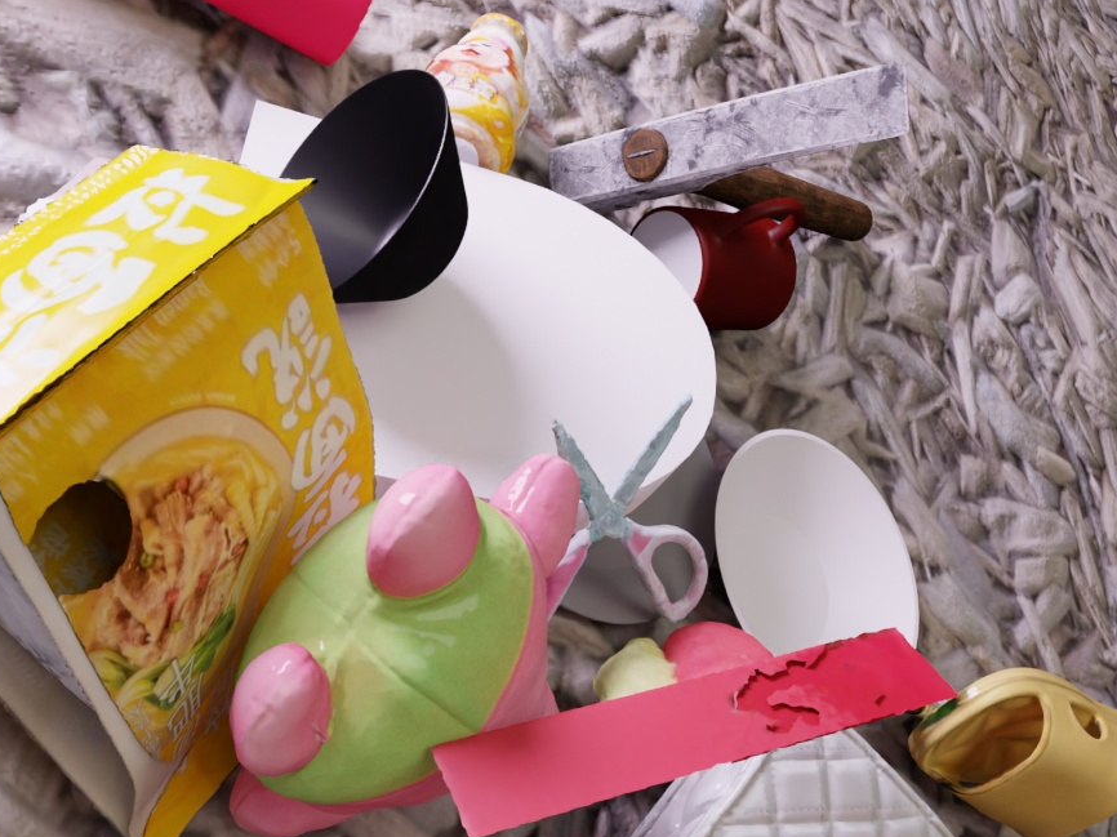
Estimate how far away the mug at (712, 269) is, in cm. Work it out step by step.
Edges: (633, 227), (800, 227)
Actual span ≈ 10.2 cm
Apparent span = 800 − 633 = 167 px
Focal length ≈ 1180 px
Distance from the camera = focal length × actual span / apparent span = 1180 × 10.2 / 167 = 72.1 cm
